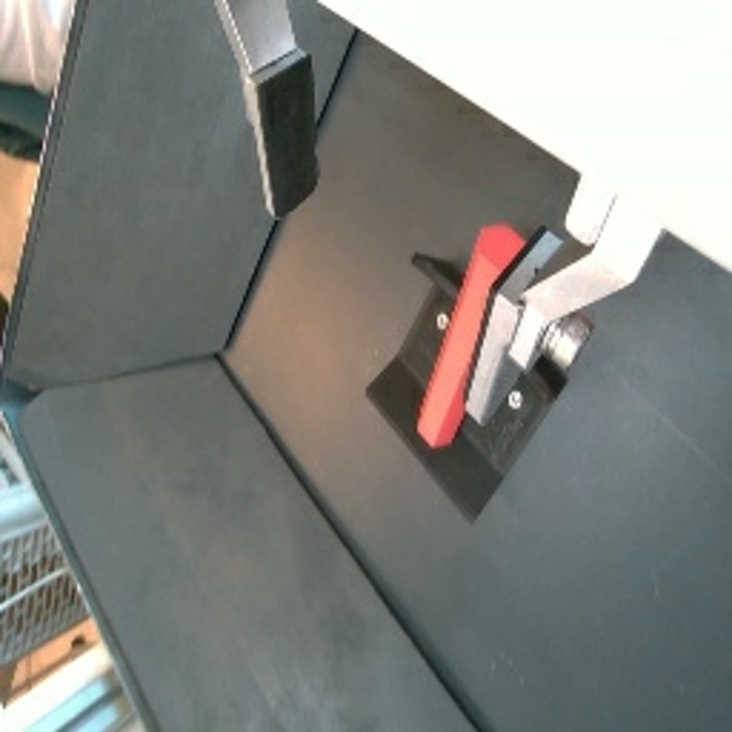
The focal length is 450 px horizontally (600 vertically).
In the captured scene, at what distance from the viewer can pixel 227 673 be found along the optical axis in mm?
398

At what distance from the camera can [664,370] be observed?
12.08 inches

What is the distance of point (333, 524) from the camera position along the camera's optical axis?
45.7cm

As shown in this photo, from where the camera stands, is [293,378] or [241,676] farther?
[293,378]

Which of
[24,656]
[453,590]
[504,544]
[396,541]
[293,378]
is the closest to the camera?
[504,544]

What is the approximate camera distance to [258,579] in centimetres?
42.8

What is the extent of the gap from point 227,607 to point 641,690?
345 mm

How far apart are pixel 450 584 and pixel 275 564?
16.6cm

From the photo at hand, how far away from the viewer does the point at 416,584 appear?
1.361ft

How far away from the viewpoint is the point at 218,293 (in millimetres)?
483

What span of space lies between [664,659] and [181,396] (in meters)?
0.476

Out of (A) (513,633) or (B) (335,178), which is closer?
(A) (513,633)

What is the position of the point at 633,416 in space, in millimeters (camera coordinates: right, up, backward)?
(198, -27, -318)

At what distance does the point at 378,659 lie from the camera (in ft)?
1.324

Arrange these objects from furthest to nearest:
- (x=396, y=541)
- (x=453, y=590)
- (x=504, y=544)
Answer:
(x=396, y=541) > (x=453, y=590) > (x=504, y=544)

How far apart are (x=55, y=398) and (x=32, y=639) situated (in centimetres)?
77.7

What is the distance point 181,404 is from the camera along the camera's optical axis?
496 mm

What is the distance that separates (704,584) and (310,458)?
333mm

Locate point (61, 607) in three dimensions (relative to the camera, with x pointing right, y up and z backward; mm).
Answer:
(-710, -435, -1058)

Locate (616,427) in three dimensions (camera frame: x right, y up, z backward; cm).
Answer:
(18.9, -3.4, -32.4)

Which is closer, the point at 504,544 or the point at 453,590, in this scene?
the point at 504,544

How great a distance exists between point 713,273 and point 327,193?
310 mm

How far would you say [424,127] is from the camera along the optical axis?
38.1 cm
